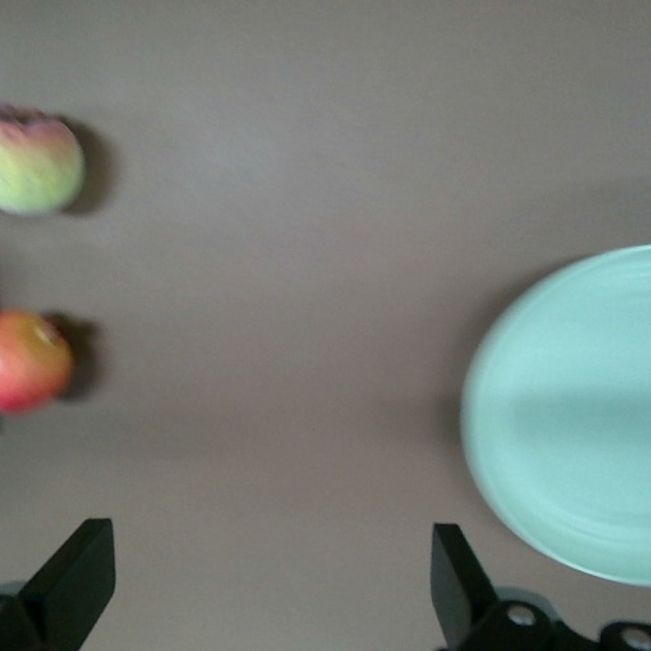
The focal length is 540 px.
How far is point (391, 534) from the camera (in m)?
0.419
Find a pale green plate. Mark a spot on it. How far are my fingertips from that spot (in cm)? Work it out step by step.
Where the fingertips would meet: at (277, 533), depth ≈ 16.4 cm
Pale green plate: at (623, 413), depth ≈ 35.4 cm
Forward = object depth - fingertip depth = 35.4 - 16.4 = 19.0 cm
Right of the fingertips ≈ 21.6 cm
Down from the fingertips ≈ -0.9 cm
Total distance = √(forward² + right² + down²) = √(19.0² + 21.6² + (-0.9)²) = 28.8 cm
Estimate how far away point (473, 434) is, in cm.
37.1
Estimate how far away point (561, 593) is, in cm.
39.6
